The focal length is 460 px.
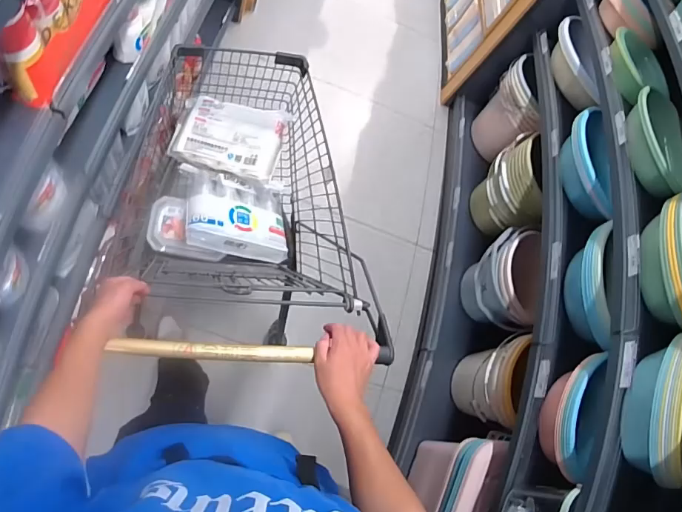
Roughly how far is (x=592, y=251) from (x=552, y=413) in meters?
0.457

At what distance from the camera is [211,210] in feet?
3.641

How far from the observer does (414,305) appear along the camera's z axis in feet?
6.535

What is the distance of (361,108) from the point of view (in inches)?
82.29

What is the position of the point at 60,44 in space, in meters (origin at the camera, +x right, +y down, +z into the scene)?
(-0.437, -0.352, 0.581)

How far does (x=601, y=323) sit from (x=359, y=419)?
0.808 m

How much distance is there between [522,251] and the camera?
1.569 metres

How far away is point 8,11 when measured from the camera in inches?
14.17

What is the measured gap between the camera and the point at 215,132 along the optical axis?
1.235 meters

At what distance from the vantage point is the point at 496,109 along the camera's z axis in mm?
1864

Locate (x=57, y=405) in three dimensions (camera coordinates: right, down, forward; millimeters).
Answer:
(-311, 177, 425)

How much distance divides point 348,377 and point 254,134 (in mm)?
808

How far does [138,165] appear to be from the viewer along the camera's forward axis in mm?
1305

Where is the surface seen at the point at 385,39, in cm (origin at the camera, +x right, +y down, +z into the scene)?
(29.5, -116.2, 230.8)

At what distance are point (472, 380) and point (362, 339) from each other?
1020 mm

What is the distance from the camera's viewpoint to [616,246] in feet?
3.517
